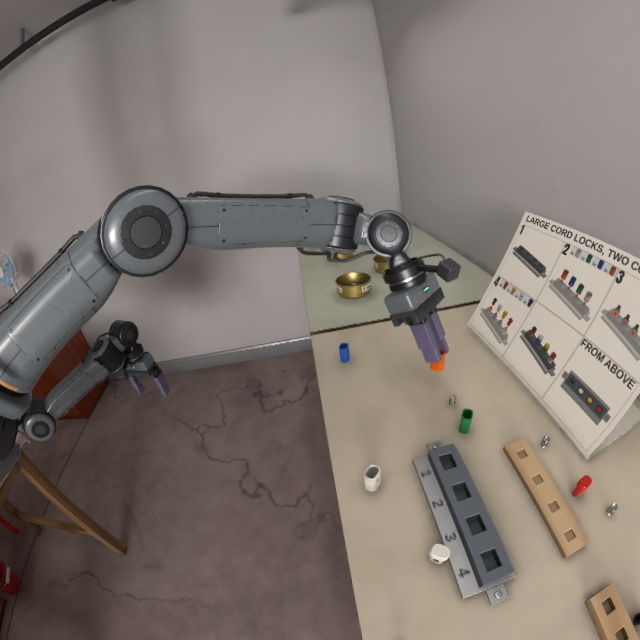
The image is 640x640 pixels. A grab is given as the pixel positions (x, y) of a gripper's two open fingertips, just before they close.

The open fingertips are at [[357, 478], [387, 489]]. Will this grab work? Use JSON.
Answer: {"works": true}

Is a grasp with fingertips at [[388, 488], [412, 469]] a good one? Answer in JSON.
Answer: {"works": false, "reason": "finger_hits_object"}

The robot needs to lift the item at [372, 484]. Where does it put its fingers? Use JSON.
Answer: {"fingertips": [[360, 476], [385, 488]]}

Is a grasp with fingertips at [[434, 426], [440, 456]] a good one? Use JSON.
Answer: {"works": false, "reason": "misses"}

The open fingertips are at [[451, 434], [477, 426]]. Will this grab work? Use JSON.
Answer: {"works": true}

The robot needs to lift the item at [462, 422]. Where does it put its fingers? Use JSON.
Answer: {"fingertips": [[452, 424], [474, 434]]}

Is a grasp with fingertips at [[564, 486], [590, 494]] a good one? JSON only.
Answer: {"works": true}

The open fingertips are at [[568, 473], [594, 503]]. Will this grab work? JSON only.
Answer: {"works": true}

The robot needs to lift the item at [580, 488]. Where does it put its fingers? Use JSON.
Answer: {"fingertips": [[570, 482], [586, 499]]}

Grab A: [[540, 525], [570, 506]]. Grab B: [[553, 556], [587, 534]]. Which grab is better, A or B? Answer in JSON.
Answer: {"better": "A", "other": "off_balance"}

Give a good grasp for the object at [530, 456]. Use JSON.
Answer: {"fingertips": [[526, 503], [559, 486]]}

